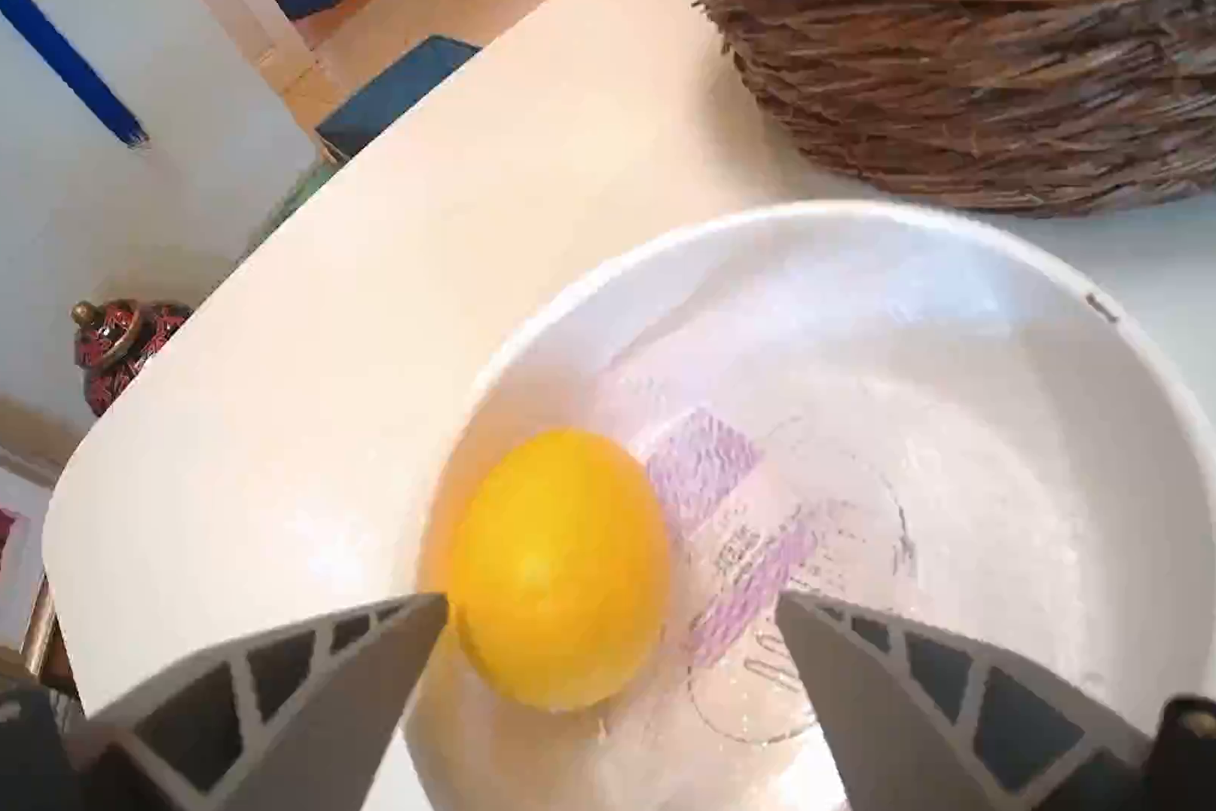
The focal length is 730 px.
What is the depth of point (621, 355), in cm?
16.4
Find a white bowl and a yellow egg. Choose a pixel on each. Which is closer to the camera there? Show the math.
White bowl: at (887, 408), depth: about 15.7 cm
Yellow egg: at (559, 549), depth: about 13.0 cm
Depths: 13.0 < 15.7
Closer: yellow egg
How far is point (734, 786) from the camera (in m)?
0.13
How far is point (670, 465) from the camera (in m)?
0.17
